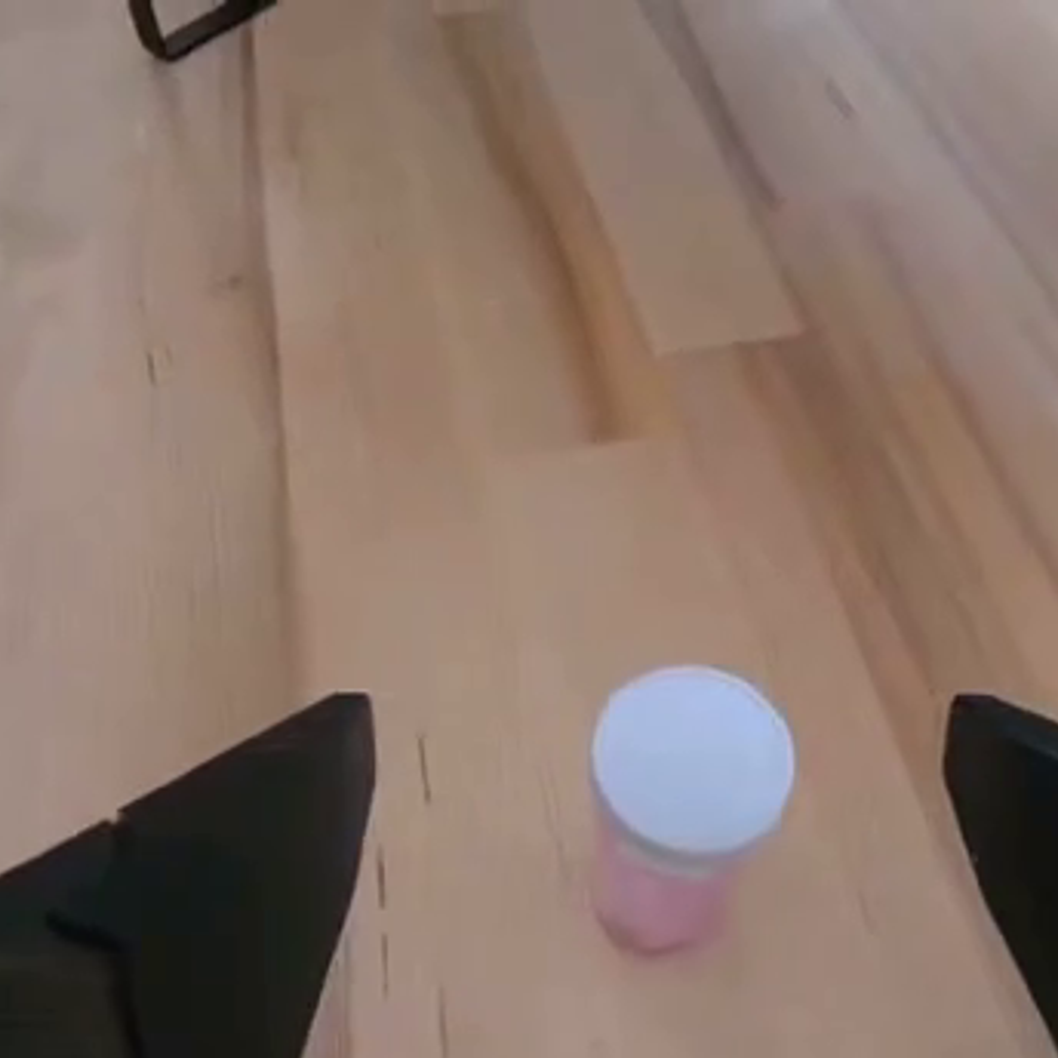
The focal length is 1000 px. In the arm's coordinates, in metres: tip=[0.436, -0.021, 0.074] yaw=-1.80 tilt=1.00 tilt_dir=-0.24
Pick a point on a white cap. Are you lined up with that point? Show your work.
White cap: pixel (684, 807)
Where the gripper would land if lowered straight down: (659, 798)
Error right in the picture ≈ 0.002 m
Error up in the picture ≈ -0.001 m
Picture right, in the arm's axes = (cos(yaw), sin(yaw)) = (cos(-1.80), sin(-1.80)) = (-0.227, -0.974)
Picture up, in the arm's axes = (-sin(yaw), cos(yaw)) = (0.974, -0.227)
Move = error right × picture right + error up × picture up = 0.002 × (-0.227, -0.974) + (-0.001) × (0.974, -0.227) = (-0.001, -0.002) m
New position = tip + move = (0.436, -0.021) + (-0.001, -0.002) = (0.435, -0.023) m
Length of the move = √((-0.001)² + (-0.002)²) = 0.002 m
Lined up (within 0.02 m)? 0.002 < 0.02, so yes
